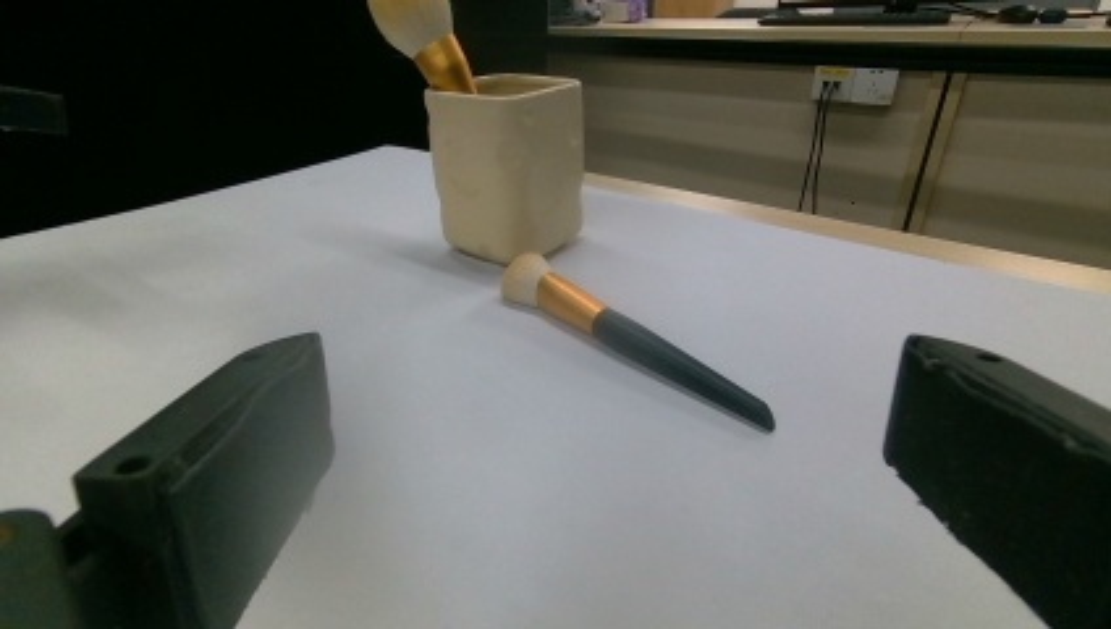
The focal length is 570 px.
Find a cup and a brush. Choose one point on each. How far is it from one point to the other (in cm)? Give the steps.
Cup: at (504, 129), depth: about 32.5 cm
Brush: at (533, 286), depth: about 31.8 cm
Offset in the image plane: about 9.2 cm
Depth offset = 32.5 - 31.8 = 0.7 cm
Straight-line distance = sqrt(offset in the image plane^2 + depth offset^2) = sqrt(9.2^2 + 0.7^2) = 9.2 cm
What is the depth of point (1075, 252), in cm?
117.6
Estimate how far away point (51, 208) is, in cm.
65.9
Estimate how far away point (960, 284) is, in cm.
33.5
